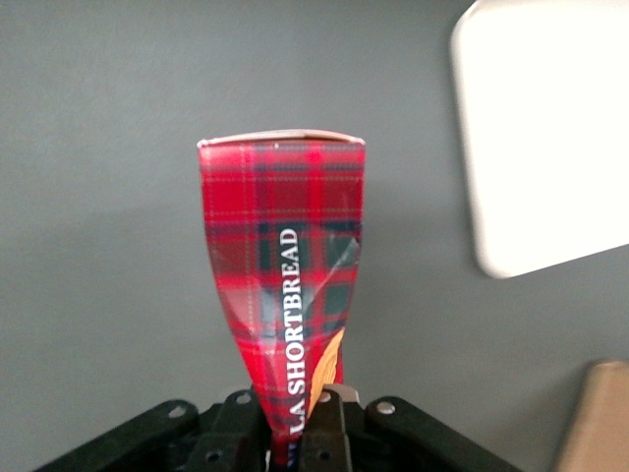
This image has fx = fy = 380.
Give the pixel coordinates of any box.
(x=285, y=295)
